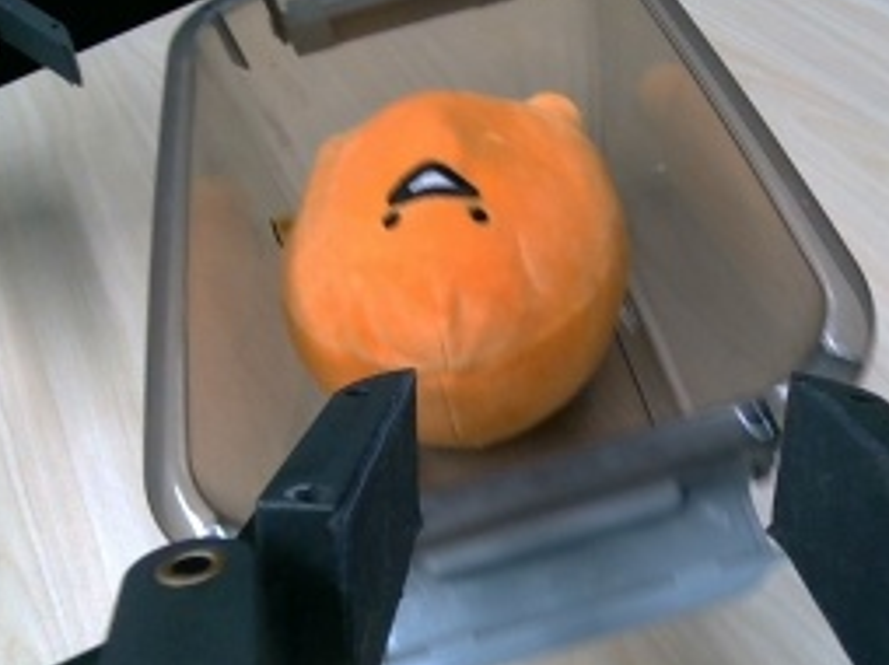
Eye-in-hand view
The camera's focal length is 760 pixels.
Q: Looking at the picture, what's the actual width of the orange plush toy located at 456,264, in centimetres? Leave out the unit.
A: 10.9
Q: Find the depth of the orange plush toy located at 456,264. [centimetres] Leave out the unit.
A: 21.8
